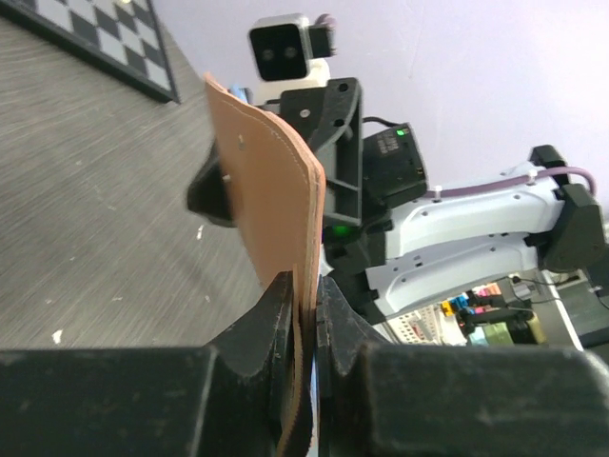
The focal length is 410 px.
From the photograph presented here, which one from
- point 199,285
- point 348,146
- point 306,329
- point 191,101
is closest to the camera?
point 306,329

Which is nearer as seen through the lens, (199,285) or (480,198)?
(480,198)

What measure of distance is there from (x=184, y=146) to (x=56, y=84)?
0.597ft

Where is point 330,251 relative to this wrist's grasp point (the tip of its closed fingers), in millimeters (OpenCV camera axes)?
(27, 4, 249)

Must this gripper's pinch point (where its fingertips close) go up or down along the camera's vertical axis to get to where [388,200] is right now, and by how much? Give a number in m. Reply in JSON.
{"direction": "up", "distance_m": 0.044}

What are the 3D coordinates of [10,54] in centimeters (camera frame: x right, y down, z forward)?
(-26.9, -15.9, 37.6)

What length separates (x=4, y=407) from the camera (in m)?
0.031

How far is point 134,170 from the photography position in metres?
0.458

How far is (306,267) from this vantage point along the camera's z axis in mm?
119

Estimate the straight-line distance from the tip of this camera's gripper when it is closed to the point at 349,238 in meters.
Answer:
0.241

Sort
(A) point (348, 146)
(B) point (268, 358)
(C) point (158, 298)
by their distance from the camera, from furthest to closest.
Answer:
(C) point (158, 298)
(A) point (348, 146)
(B) point (268, 358)

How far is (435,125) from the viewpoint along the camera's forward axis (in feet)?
2.371

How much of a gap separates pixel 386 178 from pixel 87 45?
0.355 meters

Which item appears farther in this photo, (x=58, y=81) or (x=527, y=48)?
(x=527, y=48)

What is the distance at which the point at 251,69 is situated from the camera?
71.1 cm

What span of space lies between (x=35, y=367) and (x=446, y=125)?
76.5 cm

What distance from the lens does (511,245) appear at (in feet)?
1.509

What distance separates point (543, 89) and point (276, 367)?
0.773 meters

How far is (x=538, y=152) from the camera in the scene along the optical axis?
1.419 feet

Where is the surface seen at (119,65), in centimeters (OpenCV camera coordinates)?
(-21.7, -19.1, 48.1)

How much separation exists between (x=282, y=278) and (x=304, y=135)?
16.9 cm

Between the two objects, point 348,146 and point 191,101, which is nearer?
point 348,146

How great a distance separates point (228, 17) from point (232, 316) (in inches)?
19.32

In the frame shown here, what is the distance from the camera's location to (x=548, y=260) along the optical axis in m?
0.443

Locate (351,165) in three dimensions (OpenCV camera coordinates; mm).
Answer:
(31, -42, 274)

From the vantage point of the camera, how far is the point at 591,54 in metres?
0.650

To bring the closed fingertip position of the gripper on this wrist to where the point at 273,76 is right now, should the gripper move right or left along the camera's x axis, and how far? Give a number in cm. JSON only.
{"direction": "left", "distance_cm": 2.2}
